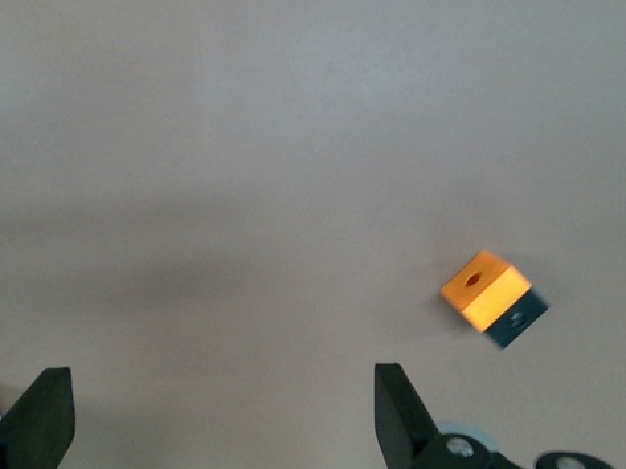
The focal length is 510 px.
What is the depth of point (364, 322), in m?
0.629
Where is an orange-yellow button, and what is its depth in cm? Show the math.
Position in the image: (489, 285)
Opposite edges: (460, 312), (510, 265)
Size in pixels = √((510 - 460)² + (312 - 265)²) = 69 px
Real size ≈ 7.3 cm
Depth = focal length × real size / size in pixels = 510 × 7.3 / 69 = 54.0 cm
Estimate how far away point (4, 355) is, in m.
0.647
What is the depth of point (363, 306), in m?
0.627
